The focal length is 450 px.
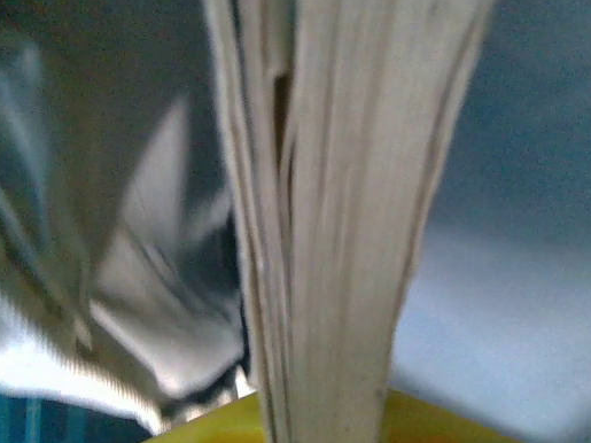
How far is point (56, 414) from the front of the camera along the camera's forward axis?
67.0 cm

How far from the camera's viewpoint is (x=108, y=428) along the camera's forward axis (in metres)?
0.69

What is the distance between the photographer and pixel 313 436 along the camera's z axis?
0.179 feet

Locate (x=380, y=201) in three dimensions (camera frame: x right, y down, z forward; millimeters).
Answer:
(10, -2, 51)

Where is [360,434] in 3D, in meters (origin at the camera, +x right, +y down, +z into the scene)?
(0.008, 0.027, 0.054)

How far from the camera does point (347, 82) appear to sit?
0.161 ft

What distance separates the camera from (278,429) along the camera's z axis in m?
0.06

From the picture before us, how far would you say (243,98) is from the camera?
0.05 meters

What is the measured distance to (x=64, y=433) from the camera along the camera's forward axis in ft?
2.19

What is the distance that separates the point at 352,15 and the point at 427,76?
0.034 ft

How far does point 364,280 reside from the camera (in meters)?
0.05

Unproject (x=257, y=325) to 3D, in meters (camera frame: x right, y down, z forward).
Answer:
(-0.005, 0.013, 0.054)

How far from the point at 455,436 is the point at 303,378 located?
0.03m

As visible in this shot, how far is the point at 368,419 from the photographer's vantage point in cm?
5.4

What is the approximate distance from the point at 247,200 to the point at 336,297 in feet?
0.05

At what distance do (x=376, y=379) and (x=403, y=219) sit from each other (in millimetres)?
20
